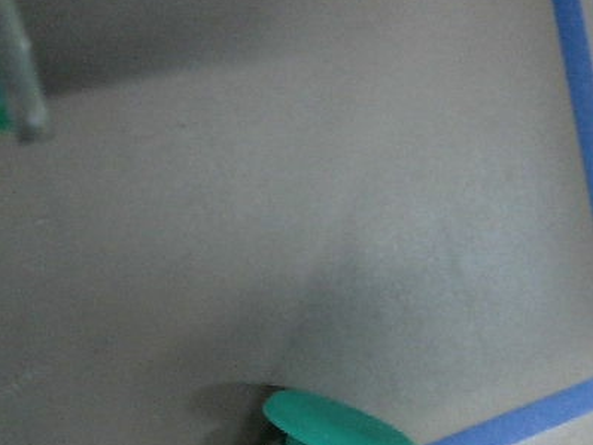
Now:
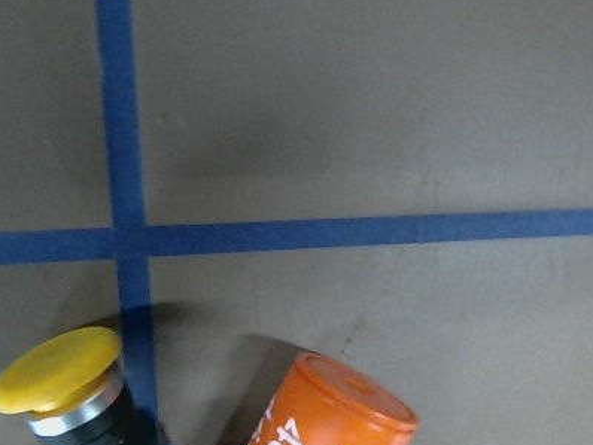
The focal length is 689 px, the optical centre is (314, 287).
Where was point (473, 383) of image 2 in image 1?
out of view
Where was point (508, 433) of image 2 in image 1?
out of view
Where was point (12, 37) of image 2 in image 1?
out of view
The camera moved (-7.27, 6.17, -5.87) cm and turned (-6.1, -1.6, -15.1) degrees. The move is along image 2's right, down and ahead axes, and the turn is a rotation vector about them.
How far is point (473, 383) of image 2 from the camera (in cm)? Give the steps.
In image 1: out of view, so can't triangulate
Depth: about 26.6 cm
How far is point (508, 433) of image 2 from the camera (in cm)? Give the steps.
In image 1: out of view, so can't triangulate
Depth: about 27.6 cm
